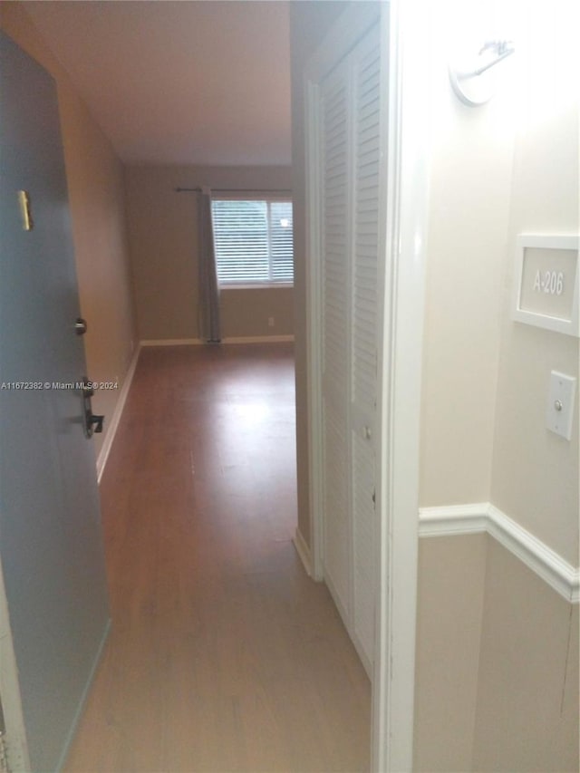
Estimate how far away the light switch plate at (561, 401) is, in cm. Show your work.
Endpoints: (563, 373), (557, 435)
Actual span ≈ 11.1 cm
Span in pixels = √((563 - 557)² + (435 - 373)²) = 62 px
Focal length ≈ 570 px
Distance from the camera = focal length · actual span / span in pixels = 570 · 11.1 / 62 = 102.0 cm
